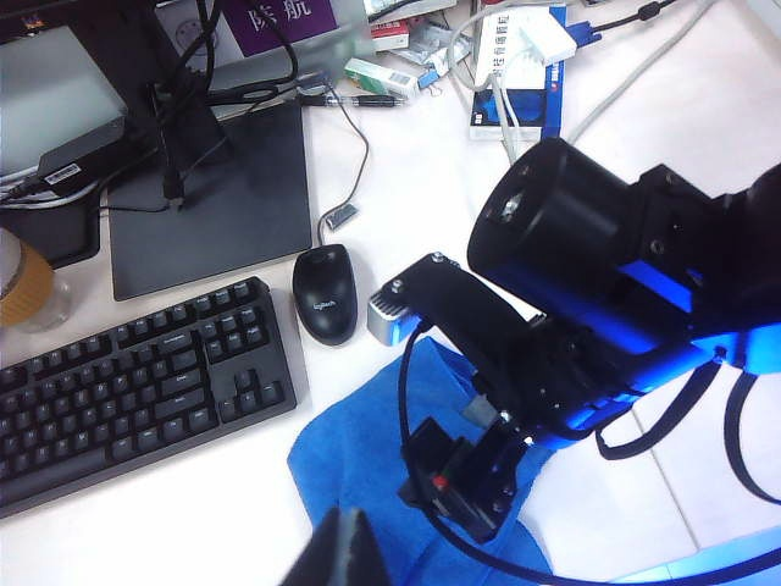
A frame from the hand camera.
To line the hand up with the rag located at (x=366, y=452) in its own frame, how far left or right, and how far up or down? To center the rag located at (x=366, y=452) on the tool axis, the gripper moves 2.2 centimeters to the left and 26.1 centimeters down.
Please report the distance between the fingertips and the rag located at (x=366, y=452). About 38.1 centimeters straight-line.
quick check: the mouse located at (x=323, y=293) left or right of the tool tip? Left for the mouse located at (x=323, y=293).
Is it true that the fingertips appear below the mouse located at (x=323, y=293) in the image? Yes.
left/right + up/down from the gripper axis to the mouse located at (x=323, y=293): The gripper should go 6.9 centimeters to the left and 17.6 centimeters down.
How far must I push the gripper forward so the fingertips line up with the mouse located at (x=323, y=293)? 39.8 centimeters more.
